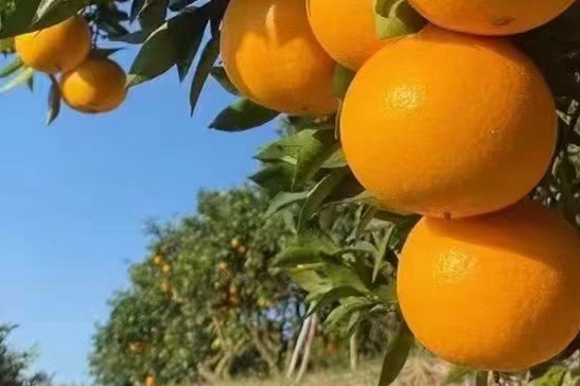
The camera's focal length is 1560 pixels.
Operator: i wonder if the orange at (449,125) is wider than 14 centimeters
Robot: No.
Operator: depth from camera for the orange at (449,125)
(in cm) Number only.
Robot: 59.4
